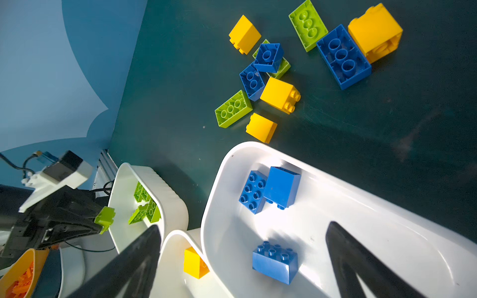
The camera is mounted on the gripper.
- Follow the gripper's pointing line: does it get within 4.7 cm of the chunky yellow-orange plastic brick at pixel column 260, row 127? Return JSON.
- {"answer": true}
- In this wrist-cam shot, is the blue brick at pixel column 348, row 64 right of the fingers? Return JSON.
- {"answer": true}
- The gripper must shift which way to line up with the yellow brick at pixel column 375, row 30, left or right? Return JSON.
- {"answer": "right"}
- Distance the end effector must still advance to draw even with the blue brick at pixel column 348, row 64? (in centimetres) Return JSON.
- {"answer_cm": 14.7}
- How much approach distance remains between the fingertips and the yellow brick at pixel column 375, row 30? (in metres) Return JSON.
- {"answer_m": 0.135}
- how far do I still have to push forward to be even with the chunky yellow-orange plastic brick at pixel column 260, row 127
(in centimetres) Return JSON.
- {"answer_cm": 17.1}
